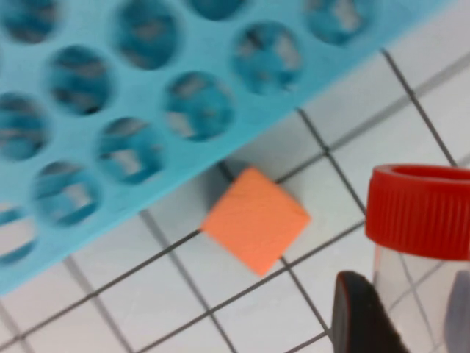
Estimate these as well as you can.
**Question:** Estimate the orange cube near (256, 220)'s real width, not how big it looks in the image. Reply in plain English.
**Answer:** The real width of the orange cube near (256, 220) is roughly 1.4 inches.

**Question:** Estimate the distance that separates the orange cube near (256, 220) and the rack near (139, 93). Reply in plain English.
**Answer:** The Euclidean distance from the orange cube near (256, 220) to the rack near (139, 93) measures 2.8 inches.

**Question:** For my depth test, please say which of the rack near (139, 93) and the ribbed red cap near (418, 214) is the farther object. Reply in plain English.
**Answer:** Of the two, the rack near (139, 93) and the ribbed red cap near (418, 214), the farther is the rack.

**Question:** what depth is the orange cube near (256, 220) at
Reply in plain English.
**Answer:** Measured from the camera, the orange cube near (256, 220) is 7.5 inches away.

